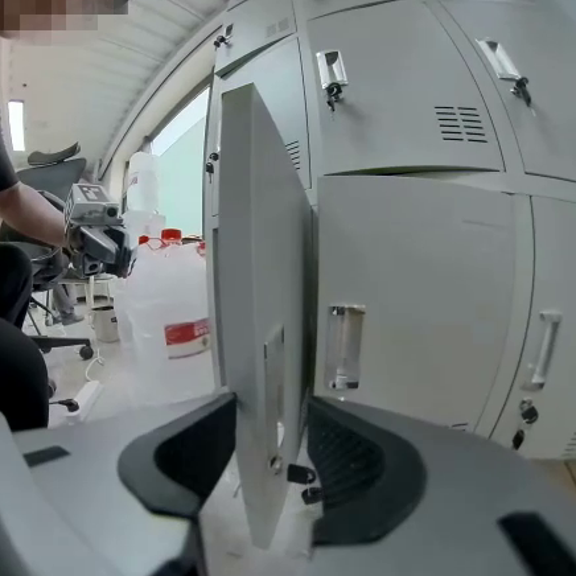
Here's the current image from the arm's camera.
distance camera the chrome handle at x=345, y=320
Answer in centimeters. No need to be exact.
It's 22 centimetres away.
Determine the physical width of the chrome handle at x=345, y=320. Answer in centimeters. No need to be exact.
It's about 4 centimetres across.
